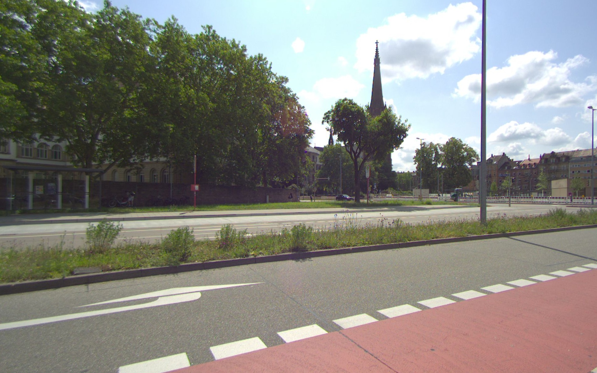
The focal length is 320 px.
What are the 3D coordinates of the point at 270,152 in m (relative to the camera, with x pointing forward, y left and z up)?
(41.56, 3.58, 4.20)

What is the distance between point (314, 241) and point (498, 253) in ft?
14.0

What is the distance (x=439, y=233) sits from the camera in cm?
937

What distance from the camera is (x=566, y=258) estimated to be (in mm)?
7186

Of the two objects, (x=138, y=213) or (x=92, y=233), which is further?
(x=138, y=213)

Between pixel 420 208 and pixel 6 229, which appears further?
pixel 420 208

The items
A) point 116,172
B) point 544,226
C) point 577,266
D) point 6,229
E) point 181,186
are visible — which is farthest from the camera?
point 116,172

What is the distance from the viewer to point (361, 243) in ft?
25.7

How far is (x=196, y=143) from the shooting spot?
1438 inches

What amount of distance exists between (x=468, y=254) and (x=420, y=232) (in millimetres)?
1925

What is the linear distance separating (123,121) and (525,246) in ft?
94.9

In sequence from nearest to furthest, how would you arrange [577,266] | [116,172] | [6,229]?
[577,266] → [6,229] → [116,172]

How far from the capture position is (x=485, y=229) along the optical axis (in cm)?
1077

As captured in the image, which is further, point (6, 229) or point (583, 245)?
point (6, 229)

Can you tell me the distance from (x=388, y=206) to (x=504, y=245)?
1787cm

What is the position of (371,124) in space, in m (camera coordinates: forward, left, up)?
(33.76, -7.68, 6.28)

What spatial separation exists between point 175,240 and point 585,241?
1126 centimetres

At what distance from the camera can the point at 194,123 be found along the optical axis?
103ft

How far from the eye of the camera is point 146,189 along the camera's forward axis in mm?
31753

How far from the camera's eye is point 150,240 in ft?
28.6

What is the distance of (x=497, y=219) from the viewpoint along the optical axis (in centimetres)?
1244

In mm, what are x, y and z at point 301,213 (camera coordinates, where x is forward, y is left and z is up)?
(21019, -199, -1673)

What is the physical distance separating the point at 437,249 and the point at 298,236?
3461 millimetres
